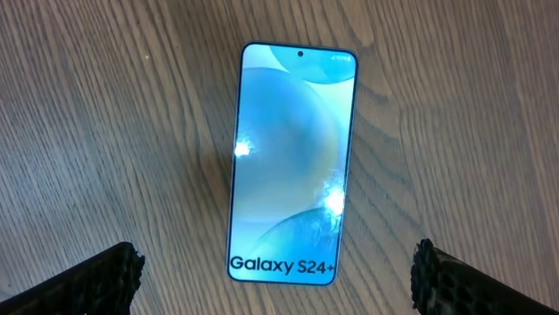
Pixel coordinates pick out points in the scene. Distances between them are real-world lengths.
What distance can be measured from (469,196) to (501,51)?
0.338 feet

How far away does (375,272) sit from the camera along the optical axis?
0.683ft

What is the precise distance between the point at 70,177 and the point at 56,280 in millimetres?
151

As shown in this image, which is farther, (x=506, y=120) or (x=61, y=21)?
(x=506, y=120)

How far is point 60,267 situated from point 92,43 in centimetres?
15.2

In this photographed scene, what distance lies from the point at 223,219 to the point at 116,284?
11.4cm

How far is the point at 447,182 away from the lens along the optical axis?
0.20 meters

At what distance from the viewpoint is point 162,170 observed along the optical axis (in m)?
0.19

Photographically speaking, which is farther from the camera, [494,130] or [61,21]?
[494,130]

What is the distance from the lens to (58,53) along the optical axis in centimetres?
18.3

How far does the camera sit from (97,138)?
18.9 centimetres

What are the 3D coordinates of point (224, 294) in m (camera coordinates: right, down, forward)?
(-0.039, 0.097, 0.204)

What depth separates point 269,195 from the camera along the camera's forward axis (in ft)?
0.62

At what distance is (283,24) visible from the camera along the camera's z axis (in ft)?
0.62

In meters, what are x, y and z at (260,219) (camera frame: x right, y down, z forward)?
(-0.012, 0.041, 0.191)

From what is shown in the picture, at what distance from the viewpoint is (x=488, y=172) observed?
20.5cm

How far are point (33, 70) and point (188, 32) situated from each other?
0.332 ft

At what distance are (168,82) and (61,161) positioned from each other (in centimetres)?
8.9

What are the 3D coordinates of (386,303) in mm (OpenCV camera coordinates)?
(79, 107, 211)

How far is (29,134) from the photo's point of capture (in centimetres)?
18.6
